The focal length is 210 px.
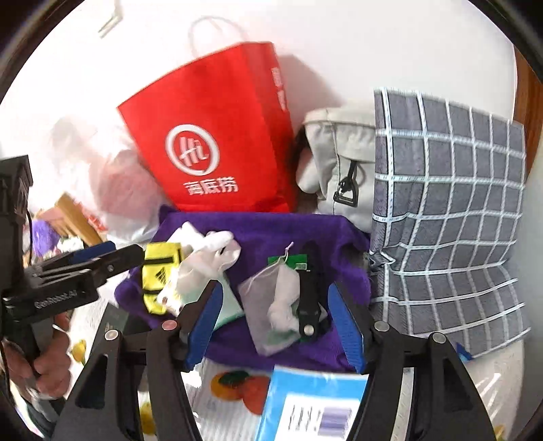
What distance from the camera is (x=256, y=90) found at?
0.190 meters

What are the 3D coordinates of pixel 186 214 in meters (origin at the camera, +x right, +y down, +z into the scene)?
(-0.167, -0.031, 0.365)

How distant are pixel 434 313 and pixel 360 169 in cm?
20.0

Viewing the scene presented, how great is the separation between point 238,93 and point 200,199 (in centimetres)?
19.5

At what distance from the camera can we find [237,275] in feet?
0.969

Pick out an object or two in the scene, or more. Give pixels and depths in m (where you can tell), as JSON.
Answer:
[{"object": "purple towel", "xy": [271, 230], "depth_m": 0.322}, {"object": "grey backpack", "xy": [339, 163], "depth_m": 0.251}, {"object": "red paper bag", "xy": [217, 142], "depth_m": 0.244}, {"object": "yellow pouch", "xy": [157, 271], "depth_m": 0.278}, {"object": "black strap", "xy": [309, 288], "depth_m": 0.248}, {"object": "mesh drawstring bag", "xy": [275, 302]}]

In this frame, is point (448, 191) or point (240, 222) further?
point (240, 222)

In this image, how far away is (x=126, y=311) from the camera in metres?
0.221

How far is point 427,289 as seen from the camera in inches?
8.09

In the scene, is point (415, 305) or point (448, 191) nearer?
point (448, 191)

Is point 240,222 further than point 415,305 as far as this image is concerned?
Yes

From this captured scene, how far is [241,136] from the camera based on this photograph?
9.21 inches

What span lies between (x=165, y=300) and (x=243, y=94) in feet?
0.917

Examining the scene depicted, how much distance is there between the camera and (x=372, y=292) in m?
0.210

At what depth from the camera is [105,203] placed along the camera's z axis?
28.3 centimetres

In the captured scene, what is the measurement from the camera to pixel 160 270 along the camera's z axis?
0.917 ft

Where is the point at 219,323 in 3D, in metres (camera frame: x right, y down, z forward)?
(-0.071, 0.116, 0.236)

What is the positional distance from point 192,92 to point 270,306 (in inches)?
10.61
